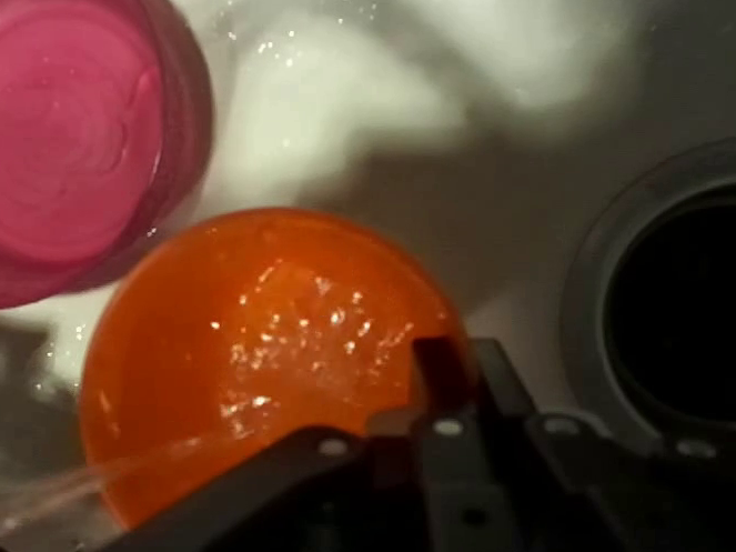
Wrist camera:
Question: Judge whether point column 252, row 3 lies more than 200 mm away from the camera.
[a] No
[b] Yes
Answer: [b]

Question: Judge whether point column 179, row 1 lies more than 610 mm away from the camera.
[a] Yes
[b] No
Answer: [b]

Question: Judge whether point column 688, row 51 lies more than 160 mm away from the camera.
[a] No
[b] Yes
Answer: [b]

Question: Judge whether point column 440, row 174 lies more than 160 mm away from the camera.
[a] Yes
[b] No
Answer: [a]

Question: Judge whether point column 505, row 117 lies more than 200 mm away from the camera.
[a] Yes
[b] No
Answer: [a]

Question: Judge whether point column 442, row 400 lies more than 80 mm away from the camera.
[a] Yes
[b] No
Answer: [a]

